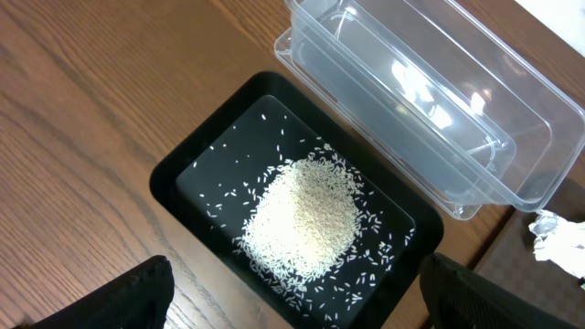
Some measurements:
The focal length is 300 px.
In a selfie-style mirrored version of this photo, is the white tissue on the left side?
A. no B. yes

B. yes

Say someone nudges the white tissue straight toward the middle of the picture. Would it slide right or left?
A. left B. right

A. left

